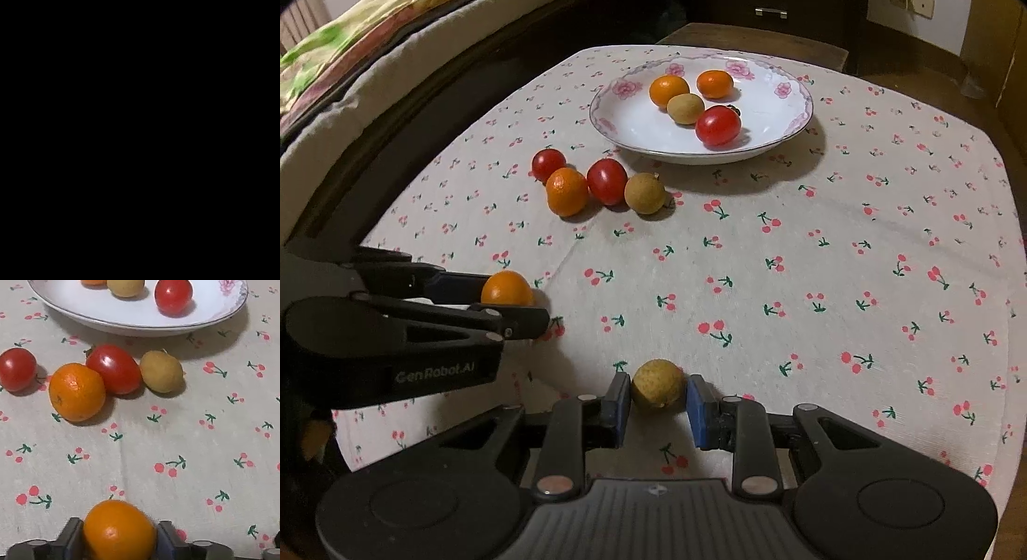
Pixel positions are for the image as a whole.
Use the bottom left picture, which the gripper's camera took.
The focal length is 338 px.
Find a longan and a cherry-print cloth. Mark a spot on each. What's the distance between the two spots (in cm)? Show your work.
Longan: at (160, 371), depth ≈ 21.0 cm
Cherry-print cloth: at (213, 440), depth ≈ 21.1 cm
Gap across the image ≈ 5.5 cm
Depth gap = 21.1 - 21.0 = 0.1 cm
Straight-line distance = √(gap across the image² + depth gap²) = √(5.5² + 0.1²) = 5.5 cm
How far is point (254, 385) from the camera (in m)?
0.238
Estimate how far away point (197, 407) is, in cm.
22.3
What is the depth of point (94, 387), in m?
0.193
